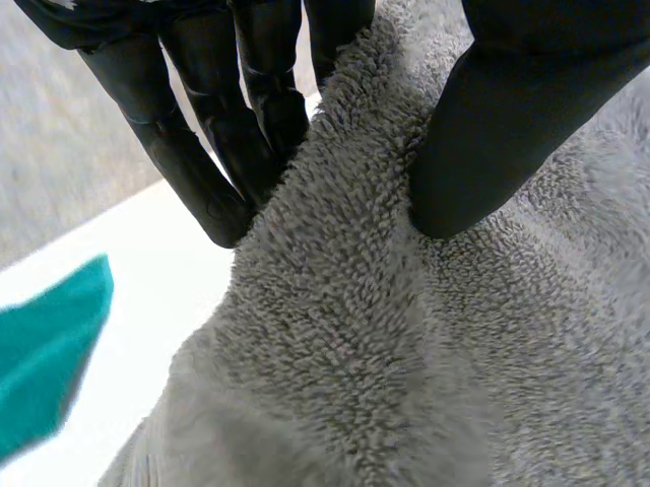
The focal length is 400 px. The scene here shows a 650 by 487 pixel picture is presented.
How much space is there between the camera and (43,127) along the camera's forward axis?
20.29 inches

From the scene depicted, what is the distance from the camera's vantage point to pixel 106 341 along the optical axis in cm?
31.7

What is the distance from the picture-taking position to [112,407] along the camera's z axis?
26.2cm

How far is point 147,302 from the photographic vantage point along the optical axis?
0.346m

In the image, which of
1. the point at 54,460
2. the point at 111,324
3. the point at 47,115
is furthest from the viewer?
the point at 47,115

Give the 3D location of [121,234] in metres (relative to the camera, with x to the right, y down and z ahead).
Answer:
(-0.255, -0.015, 0.495)

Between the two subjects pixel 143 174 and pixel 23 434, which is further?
pixel 143 174

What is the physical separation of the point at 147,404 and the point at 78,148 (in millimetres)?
438

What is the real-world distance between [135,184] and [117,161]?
0.041 meters

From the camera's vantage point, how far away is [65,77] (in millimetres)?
510

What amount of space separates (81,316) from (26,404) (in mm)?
93

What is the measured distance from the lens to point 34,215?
0.543 metres

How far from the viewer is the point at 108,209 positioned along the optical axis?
592 millimetres

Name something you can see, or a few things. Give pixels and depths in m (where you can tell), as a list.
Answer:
- teal cloth [47,350]: 0.279 m
- towel [406,335]

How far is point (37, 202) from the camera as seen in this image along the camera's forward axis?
0.540 m

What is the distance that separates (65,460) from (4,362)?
80mm

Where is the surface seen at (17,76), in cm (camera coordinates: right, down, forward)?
(-37.8, -20.9, 48.5)

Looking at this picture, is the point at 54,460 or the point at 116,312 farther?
the point at 116,312
